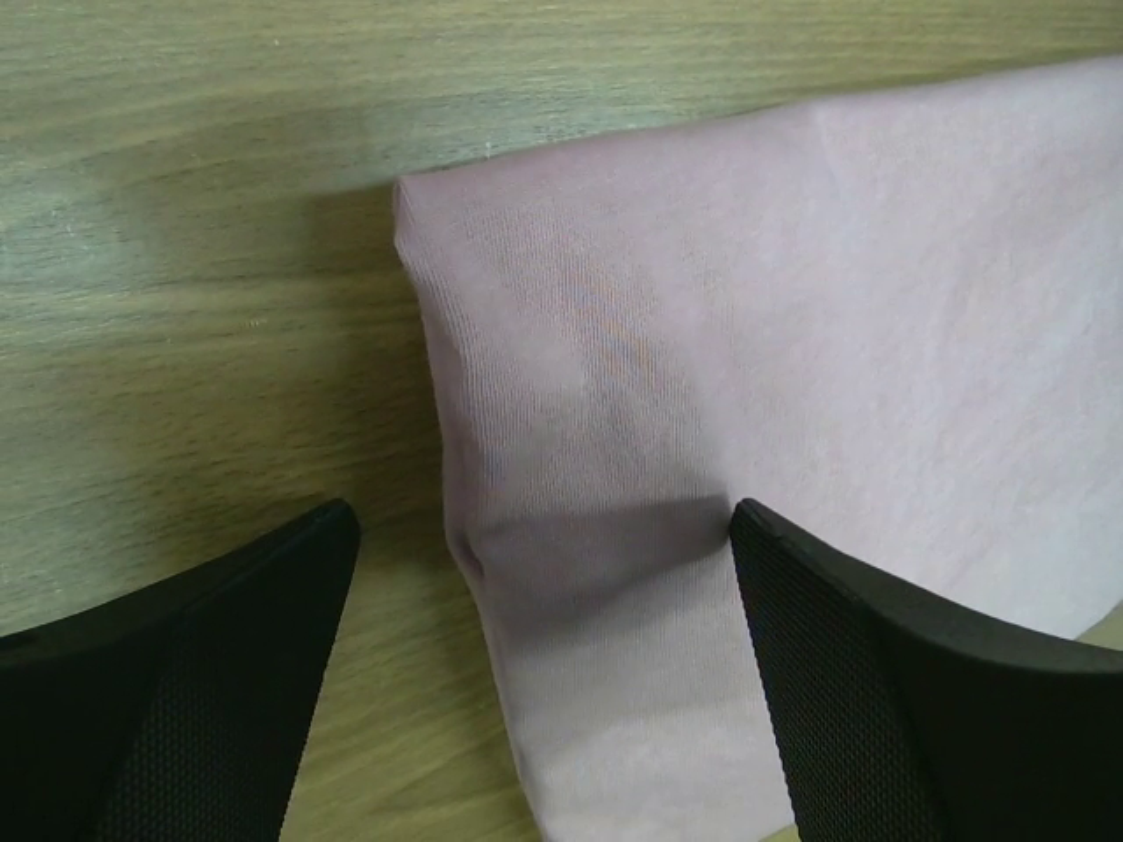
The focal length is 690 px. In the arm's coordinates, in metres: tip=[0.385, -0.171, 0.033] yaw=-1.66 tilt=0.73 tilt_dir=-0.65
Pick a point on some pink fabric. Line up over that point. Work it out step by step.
Pink fabric: pixel (839, 311)
Going straight down, the gripper lands at: (536, 515)
Gap right in the picture ≈ 0.079 m
Gap up in the picture ≈ 0.040 m
Picture right, in the arm's axes = (cos(yaw), sin(yaw)) = (cos(-1.66), sin(-1.66)) = (-0.089, -0.996)
Picture up, in the arm's axes = (-sin(yaw), cos(yaw)) = (0.996, -0.089)
Move = gap right × picture right + gap up × picture up = 0.079 × (-0.089, -0.996) + 0.040 × (0.996, -0.089) = (0.033, -0.082) m
Goal = tip + move = (0.385, -0.171) + (0.033, -0.082) = (0.418, -0.253) m
Length of the move = √(0.033² + (-0.082)²) = 0.088 m
Already lined up (within 0.02 m)? 0.088 ≥ 0.02, so no
